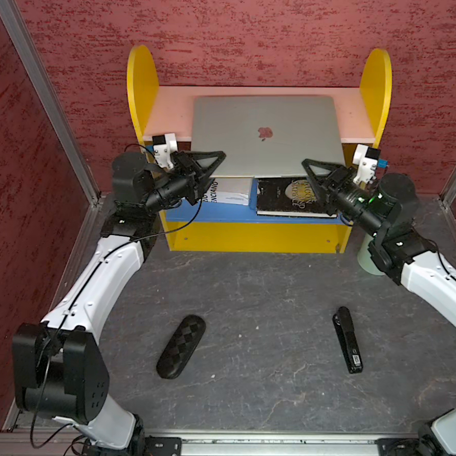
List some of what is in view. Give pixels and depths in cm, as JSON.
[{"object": "white book", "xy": [225, 197], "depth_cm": 99.8}, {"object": "black glasses case", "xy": [183, 343], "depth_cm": 87.5}, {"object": "black stapler", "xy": [343, 318], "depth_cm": 90.1}]
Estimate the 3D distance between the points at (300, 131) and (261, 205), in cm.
26.2
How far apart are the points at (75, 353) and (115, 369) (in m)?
0.490
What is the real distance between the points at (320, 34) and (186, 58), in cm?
32.6
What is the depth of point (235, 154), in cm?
73.4
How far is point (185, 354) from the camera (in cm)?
87.1
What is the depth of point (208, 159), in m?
0.726
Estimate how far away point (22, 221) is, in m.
0.894
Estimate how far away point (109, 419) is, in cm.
57.4
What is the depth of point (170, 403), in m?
0.826
